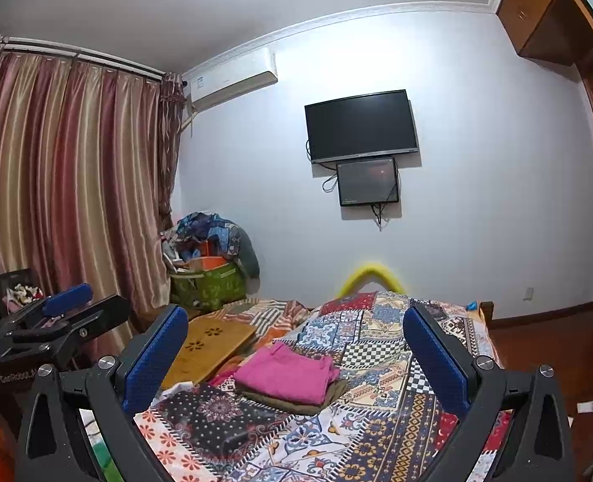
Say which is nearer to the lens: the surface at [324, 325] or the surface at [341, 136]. the surface at [324, 325]
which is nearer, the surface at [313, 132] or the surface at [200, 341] the surface at [200, 341]
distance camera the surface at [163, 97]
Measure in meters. 1.89 meters
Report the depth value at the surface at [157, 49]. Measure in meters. 1.49 meters
